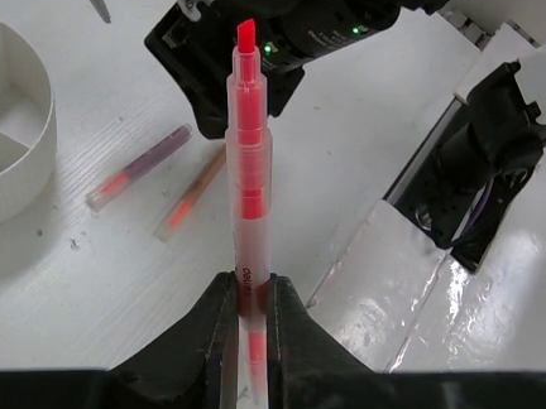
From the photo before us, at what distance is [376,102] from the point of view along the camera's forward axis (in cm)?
57.1

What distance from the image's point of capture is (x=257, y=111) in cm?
10.1

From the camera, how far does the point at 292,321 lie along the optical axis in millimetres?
101

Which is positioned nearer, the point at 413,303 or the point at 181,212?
the point at 181,212

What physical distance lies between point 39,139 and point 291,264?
233mm

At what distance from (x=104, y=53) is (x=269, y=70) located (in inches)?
9.25

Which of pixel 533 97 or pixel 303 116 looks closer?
pixel 533 97

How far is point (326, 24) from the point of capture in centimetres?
26.3

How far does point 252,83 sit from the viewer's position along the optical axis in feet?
0.319

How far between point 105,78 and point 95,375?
47.1 centimetres

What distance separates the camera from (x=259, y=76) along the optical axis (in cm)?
9.9

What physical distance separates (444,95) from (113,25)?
391 millimetres

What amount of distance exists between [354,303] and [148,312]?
0.187 m

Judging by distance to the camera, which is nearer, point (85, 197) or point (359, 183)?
point (85, 197)

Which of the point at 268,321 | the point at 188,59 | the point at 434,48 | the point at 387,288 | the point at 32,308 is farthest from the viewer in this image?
the point at 434,48

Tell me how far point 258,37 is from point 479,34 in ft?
1.763

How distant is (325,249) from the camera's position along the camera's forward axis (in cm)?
47.2

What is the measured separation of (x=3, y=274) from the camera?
36.9 centimetres

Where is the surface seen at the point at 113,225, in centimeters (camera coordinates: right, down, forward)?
(-13.3, 1.8, 41.3)

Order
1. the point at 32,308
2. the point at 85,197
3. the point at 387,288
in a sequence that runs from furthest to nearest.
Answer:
the point at 387,288 > the point at 85,197 > the point at 32,308

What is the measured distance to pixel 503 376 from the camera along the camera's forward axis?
3.3 cm

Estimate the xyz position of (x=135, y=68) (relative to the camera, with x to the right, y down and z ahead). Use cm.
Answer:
(-13.2, -13.0, 48.3)

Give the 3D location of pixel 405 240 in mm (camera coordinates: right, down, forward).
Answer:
(135, 37, 504)
